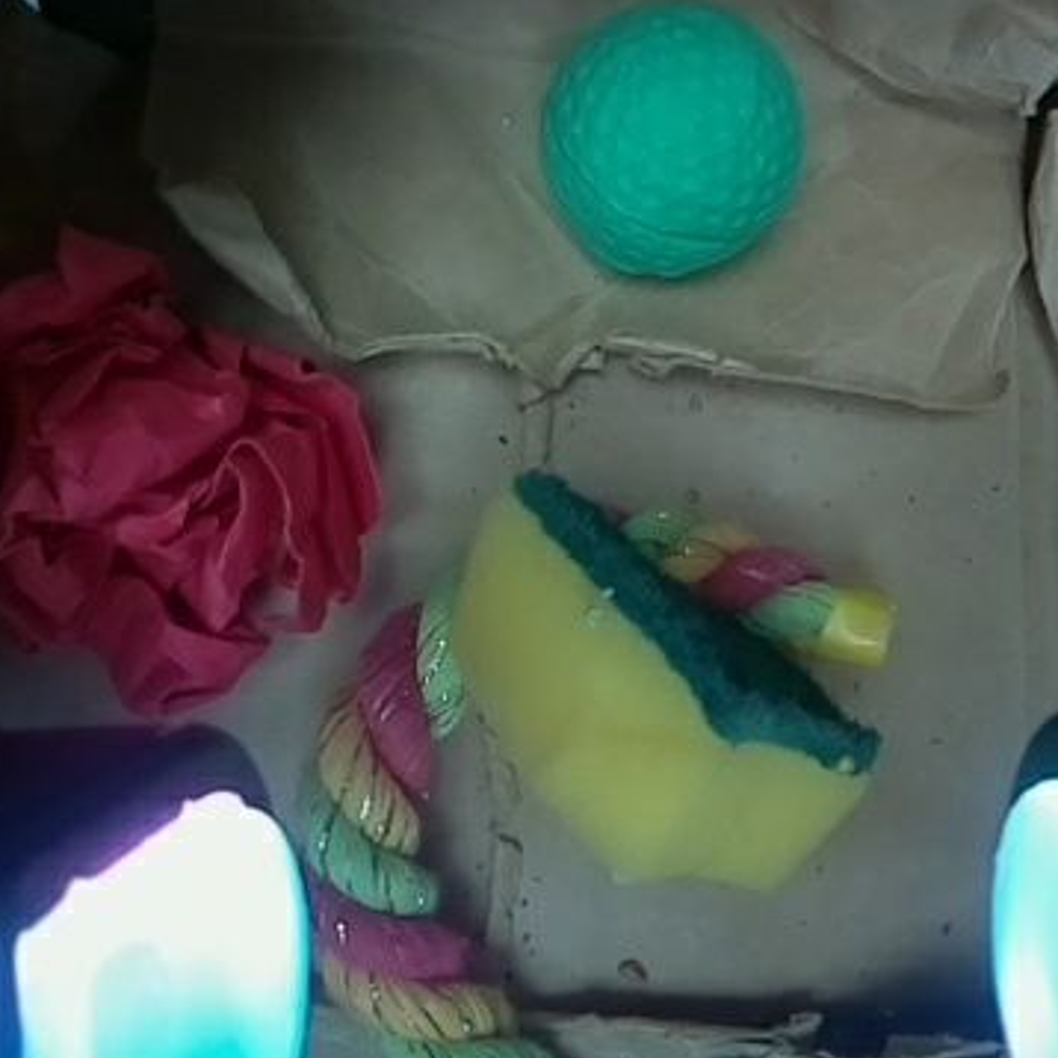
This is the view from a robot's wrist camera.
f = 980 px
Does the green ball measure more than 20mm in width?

Yes

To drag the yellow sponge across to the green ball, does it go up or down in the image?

Up

